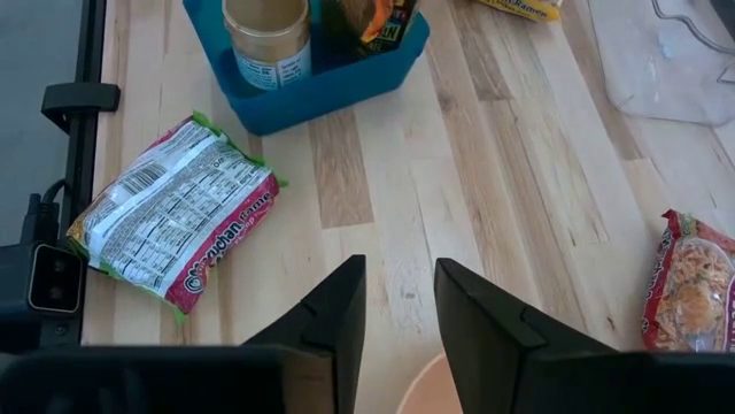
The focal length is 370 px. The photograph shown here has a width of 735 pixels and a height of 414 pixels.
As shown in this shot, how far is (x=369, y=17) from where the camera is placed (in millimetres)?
293

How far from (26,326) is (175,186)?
0.455 ft

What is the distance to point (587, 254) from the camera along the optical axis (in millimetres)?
341

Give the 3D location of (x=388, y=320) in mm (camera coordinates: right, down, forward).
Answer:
(17, 90, 301)

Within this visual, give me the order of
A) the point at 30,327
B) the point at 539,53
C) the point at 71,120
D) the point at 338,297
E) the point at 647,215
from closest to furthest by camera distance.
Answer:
the point at 338,297
the point at 30,327
the point at 71,120
the point at 647,215
the point at 539,53

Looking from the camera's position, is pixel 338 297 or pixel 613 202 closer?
pixel 338 297

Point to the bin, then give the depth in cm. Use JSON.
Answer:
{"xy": [333, 100], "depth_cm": 34.2}

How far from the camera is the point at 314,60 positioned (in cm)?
34.9

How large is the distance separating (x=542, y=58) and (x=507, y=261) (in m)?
0.24

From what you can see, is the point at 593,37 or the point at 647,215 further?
the point at 593,37

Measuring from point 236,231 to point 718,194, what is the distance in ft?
1.55

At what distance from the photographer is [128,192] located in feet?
0.87

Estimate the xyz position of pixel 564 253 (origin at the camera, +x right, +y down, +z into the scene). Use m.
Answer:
(0.180, 0.041, 0.339)

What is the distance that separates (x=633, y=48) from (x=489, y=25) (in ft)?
0.58

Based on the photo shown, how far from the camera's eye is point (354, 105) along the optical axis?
0.37 meters

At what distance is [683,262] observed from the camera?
1.016 ft

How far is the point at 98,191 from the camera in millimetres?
310

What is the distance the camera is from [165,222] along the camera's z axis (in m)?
0.26
